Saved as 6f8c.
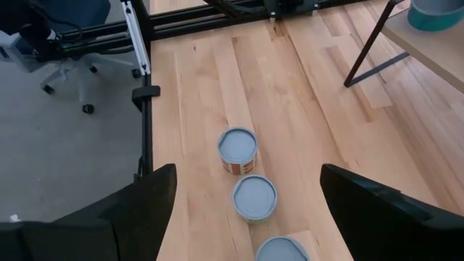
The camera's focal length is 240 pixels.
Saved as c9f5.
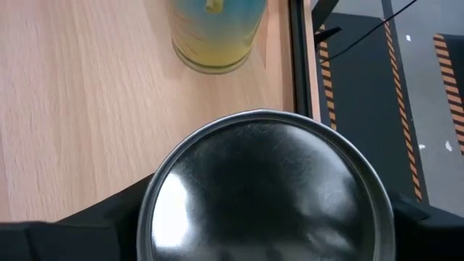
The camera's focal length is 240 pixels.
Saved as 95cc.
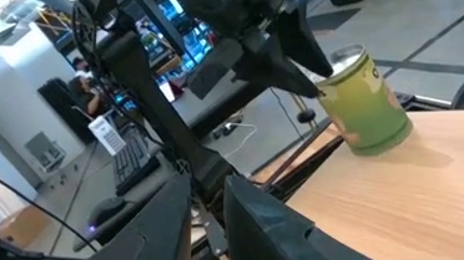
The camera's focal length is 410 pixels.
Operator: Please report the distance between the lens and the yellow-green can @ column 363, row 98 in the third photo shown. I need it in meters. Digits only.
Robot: 0.426
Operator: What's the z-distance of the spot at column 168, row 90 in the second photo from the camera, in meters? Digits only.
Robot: 0.187
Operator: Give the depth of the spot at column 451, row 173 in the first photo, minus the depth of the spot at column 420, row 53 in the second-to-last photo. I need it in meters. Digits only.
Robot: -1.028
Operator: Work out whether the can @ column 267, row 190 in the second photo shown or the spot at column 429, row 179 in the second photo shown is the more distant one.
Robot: spot at column 429, row 179 in the second photo shown
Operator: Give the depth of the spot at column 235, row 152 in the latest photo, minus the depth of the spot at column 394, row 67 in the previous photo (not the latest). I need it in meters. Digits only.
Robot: 1.979
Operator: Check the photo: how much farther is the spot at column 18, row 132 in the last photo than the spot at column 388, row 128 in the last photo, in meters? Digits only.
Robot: 4.235
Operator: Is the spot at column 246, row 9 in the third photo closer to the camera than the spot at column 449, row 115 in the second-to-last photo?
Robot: Yes
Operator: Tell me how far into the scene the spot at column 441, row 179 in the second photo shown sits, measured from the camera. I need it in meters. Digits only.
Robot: 1.209
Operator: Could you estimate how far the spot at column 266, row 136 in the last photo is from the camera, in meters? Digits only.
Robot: 3.246
